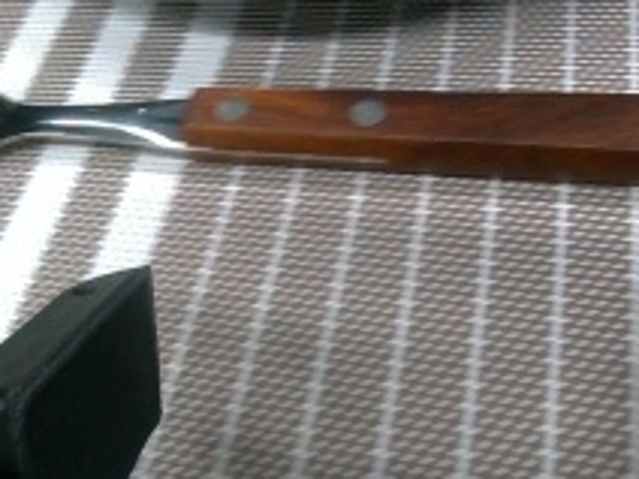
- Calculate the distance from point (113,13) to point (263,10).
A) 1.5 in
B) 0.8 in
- A)
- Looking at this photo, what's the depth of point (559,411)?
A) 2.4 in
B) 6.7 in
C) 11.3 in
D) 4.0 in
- D)
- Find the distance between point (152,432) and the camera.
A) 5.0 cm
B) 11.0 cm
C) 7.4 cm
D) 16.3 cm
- B)
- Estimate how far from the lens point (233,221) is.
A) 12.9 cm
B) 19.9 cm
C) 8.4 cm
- A)
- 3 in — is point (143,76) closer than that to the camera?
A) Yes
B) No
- B)
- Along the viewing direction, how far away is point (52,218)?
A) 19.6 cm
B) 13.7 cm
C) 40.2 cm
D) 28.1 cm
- B)
